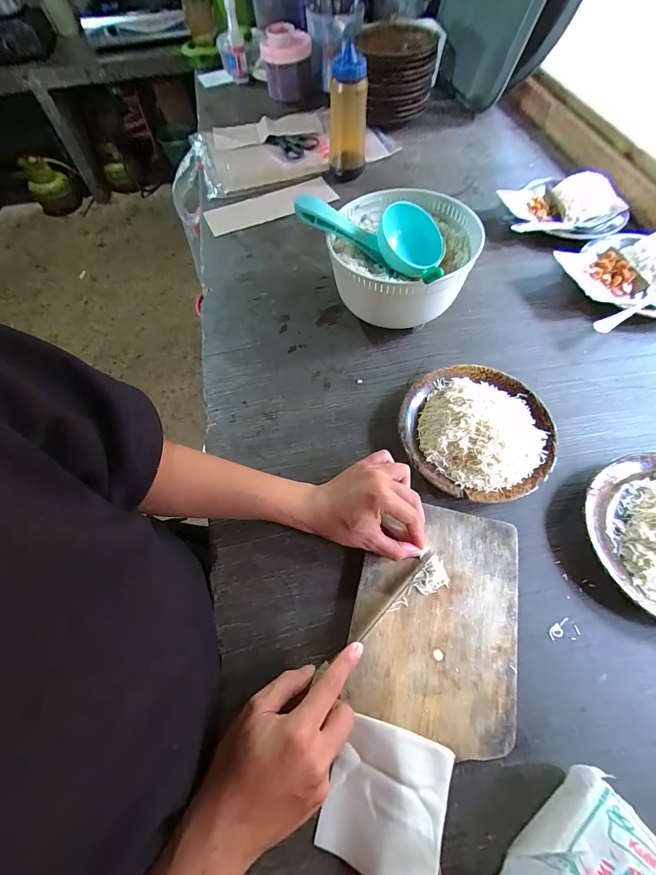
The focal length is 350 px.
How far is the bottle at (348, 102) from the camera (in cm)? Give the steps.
Edge pixels: (348, 40), (348, 180)
Physical size ≈ 27.2 cm
Size in pixels = 180 − 40 = 140 px
Distance from the camera = focal length × physical size ÷ size in pixels = 350 × 27.2 ÷ 140 = 68.0 cm
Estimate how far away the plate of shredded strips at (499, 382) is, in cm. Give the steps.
Edge pixels: (397, 432), (556, 432)
Physical size ≈ 19.7 cm
Size in pixels = 556 − 397 = 159 px
Distance from the camera = focal length × physical size ÷ size in pixels = 350 × 19.7 ÷ 159 = 43.4 cm
